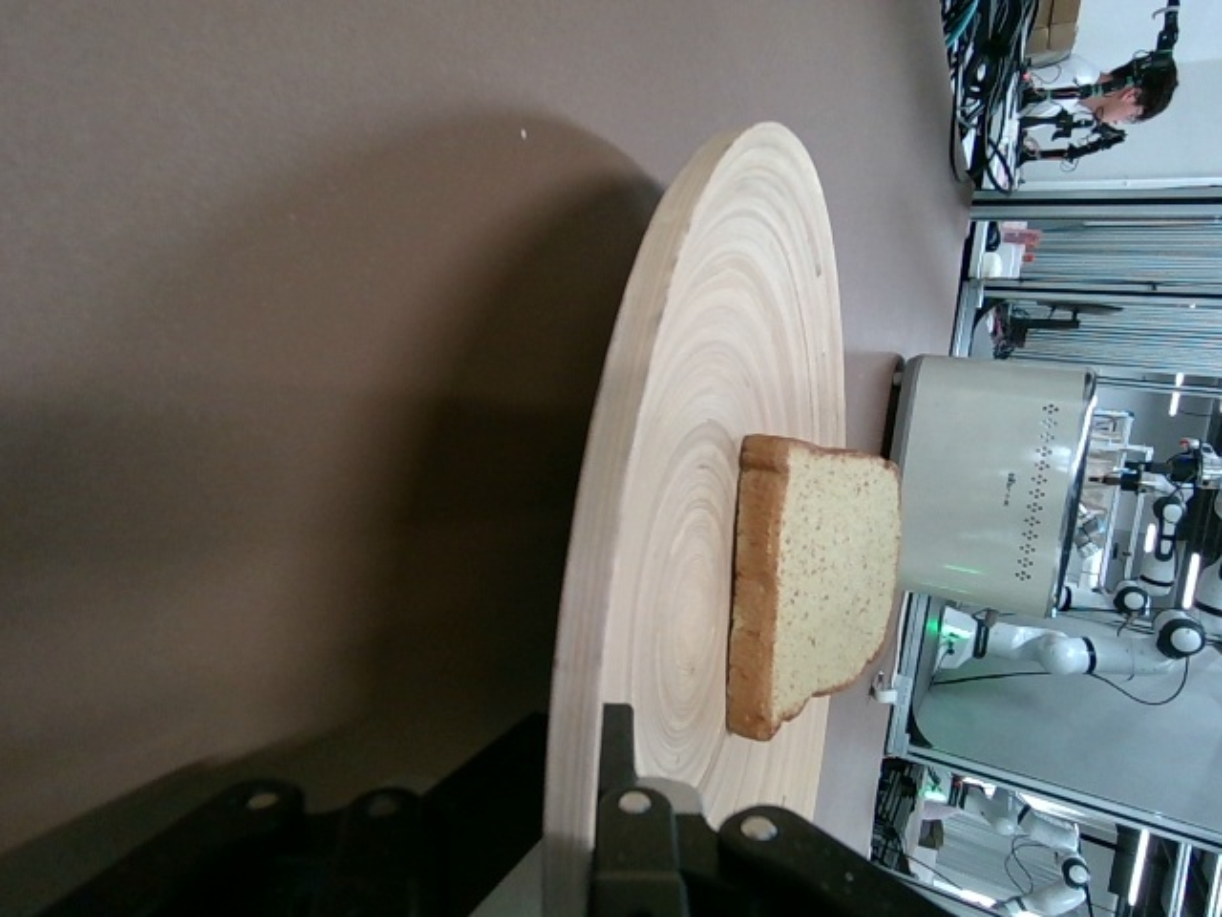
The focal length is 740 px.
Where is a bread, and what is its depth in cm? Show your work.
Pixel: (816, 526)
Endpoints: (808, 700), (822, 448)
Apparent span = sqrt((822 - 808)^2 + (700 - 448)^2) = 252 px
True span: about 8.0 cm
Depth = focal length * true span / apparent span = 740 * 8.0 / 252 = 23.5 cm
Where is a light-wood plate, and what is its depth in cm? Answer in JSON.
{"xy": [728, 352], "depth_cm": 19.6}
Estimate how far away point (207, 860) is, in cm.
9.9
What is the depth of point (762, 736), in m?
0.214
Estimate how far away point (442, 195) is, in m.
0.156
